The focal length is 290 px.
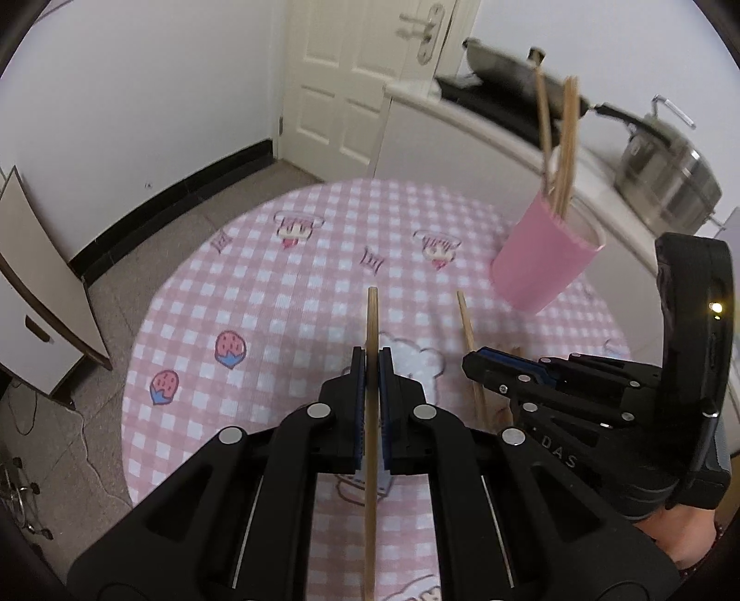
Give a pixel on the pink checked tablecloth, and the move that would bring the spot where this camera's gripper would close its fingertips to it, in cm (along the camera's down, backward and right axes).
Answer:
(278, 287), offset (-3.3, -10.8, -8.1)

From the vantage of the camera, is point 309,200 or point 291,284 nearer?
point 291,284

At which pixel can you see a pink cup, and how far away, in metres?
[544, 259], 0.220 metres

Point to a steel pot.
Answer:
(666, 180)

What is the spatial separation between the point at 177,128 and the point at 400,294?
138.5cm

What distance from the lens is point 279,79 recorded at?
3.795 feet

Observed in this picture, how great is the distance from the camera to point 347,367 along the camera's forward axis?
0.673ft

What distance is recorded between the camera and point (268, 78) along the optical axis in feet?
3.802

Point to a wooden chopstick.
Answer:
[371, 324]

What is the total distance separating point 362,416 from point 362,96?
4.071 feet

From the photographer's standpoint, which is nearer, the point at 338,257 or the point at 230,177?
the point at 338,257

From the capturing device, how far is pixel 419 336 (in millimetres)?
235

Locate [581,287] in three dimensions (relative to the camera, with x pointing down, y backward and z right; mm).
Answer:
(4, -316, 286)

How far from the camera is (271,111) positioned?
1321mm

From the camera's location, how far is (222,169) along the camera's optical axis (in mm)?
1341

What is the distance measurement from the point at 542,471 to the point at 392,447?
4.1 cm

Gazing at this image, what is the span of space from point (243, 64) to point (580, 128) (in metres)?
1.455

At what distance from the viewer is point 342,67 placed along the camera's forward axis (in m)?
0.953

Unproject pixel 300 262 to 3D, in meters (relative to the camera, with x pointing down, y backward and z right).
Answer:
(-0.020, -0.258, -0.066)

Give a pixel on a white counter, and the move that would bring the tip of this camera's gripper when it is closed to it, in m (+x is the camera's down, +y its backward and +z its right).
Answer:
[486, 139], offset (-0.286, -0.290, 0.196)

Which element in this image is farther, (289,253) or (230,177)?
(230,177)

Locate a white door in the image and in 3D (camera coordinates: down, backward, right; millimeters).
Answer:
[352,79], at (-861, -974, -85)

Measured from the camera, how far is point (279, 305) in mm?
229
